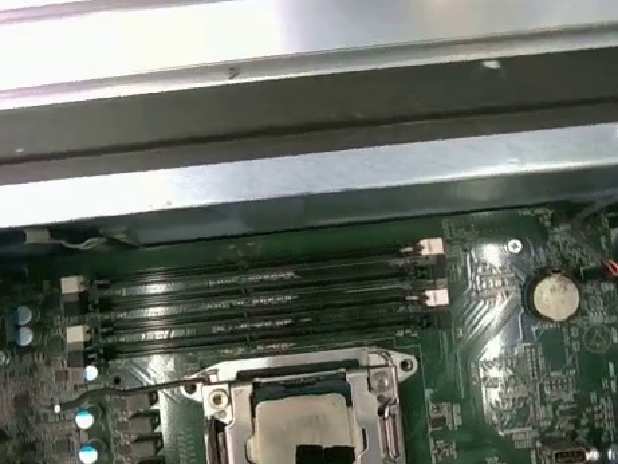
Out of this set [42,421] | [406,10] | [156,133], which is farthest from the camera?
[406,10]

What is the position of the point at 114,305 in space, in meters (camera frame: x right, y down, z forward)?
(-0.084, 0.032, 0.225)

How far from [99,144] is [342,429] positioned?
173 millimetres

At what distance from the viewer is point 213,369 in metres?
0.225

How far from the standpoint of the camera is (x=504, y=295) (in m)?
0.234

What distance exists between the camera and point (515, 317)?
233 mm

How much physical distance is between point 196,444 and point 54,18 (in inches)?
8.52

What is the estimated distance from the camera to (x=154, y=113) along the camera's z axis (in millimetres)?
83

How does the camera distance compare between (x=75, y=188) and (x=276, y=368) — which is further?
(x=276, y=368)

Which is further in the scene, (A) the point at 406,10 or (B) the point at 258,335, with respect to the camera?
(A) the point at 406,10

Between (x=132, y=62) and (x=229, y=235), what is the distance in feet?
0.344

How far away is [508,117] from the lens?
3.40 inches

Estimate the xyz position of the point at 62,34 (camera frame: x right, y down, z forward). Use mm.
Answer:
(-122, -98, 263)

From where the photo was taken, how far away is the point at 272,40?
0.267m

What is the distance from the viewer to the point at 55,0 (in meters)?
0.265

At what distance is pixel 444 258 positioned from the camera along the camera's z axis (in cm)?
23.3

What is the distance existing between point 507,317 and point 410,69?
0.175 m

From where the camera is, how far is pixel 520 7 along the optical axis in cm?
27.1

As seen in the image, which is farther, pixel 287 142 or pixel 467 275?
pixel 467 275

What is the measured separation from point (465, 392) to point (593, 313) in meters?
0.066

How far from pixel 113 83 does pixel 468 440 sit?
23.5cm

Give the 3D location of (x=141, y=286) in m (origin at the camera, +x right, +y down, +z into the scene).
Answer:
(-0.073, 0.024, 0.227)

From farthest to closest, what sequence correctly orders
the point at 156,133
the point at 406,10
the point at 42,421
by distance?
1. the point at 406,10
2. the point at 42,421
3. the point at 156,133
